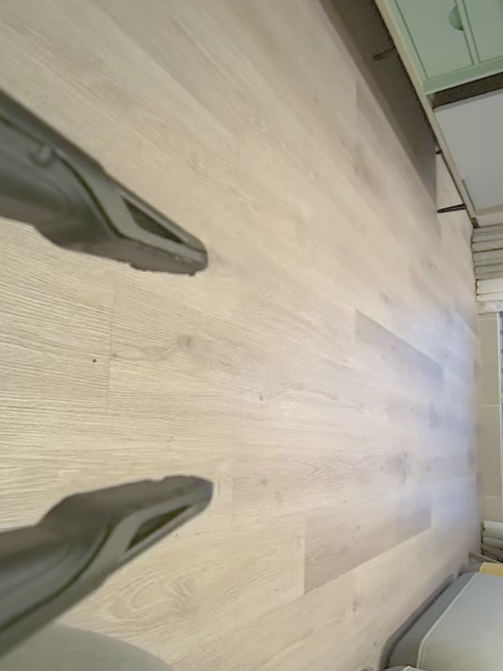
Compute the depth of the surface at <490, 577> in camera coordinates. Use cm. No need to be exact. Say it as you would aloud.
two hundred twenty-nine centimetres
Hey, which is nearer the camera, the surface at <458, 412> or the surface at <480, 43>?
the surface at <480, 43>
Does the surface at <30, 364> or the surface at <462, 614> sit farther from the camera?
the surface at <462, 614>
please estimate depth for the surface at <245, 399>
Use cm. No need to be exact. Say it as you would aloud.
ninety-nine centimetres
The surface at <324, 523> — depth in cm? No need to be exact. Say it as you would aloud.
one hundred twenty-four centimetres
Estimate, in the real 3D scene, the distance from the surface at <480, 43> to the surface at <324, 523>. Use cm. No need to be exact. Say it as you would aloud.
one hundred forty-two centimetres
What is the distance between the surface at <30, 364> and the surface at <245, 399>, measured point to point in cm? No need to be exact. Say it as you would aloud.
forty-six centimetres
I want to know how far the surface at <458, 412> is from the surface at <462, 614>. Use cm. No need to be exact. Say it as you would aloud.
one hundred twenty-six centimetres
